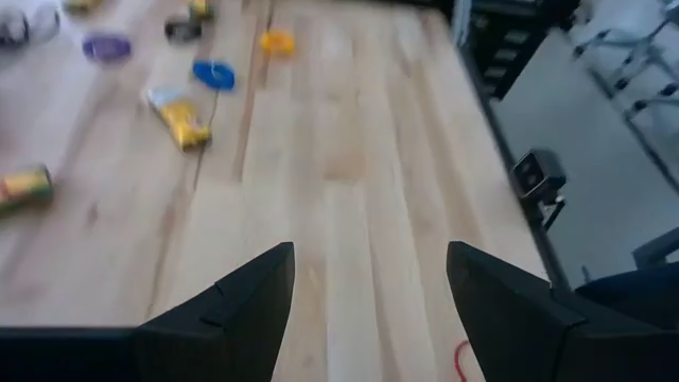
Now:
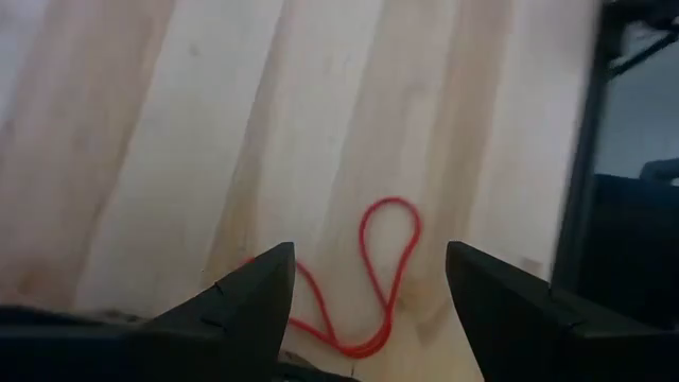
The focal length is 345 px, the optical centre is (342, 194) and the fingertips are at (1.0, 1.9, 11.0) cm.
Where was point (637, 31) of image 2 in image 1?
[543, 206]
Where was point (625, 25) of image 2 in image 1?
[537, 204]
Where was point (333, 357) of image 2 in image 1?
out of view
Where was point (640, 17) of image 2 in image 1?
[540, 199]
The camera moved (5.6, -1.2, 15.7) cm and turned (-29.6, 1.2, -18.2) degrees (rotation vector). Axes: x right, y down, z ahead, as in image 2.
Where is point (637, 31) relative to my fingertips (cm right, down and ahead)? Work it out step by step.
Same point in image 1: (543, 206)
Lens distortion: small
With the camera's turn undone = (543, 206) rotated by (29.6, -1.2, 18.2) degrees = (562, 88)
Shift in x = 562 − 637 = -75 px
Pixels from centre = 562 − 342 = 220 px
Depth = (focal length × move right − pixels from centre × move ahead) ÷ shift = (345 × 5.6 − 220 × 15.7) ÷ (-75) = (1932 − 3454) ÷ (-75) = -1522 ÷ (-75) = 20.3 cm
Right of the camera ≈ 17.6 cm
Down from the camera ≈ -9.7 cm
Offset = (right, down, depth) − fingertips = (17.6, -9.7, 20.3) − (1.0, 1.9, 11.0) = (16.6, -11.6, 9.3) cm
Between the fingers? no
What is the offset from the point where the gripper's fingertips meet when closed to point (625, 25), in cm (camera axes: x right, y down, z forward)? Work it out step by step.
Same point in image 1: (537, 204)
Lens distortion: small
With the camera's turn undone = (537, 204) rotated by (29.6, -1.2, 18.2) degrees = (558, 84)
Shift in x = 558 − 625 = -67 px
Pixels from centre = 558 − 342 = 216 px
Depth = (focal length × move right − pixels from centre × move ahead) ÷ shift = (345 × 5.6 − 216 × 15.7) ÷ (-67) = (1932 − 3391.2) ÷ (-67) = -1459.2 ÷ (-67) = 21.8 cm
Right of the camera ≈ 18.1 cm
Down from the camera ≈ -10.8 cm
Offset = (right, down, depth) − fingertips = (18.1, -10.8, 21.8) − (1.0, 1.9, 11.0) = (17.1, -12.7, 10.8) cm
Between the fingers? no
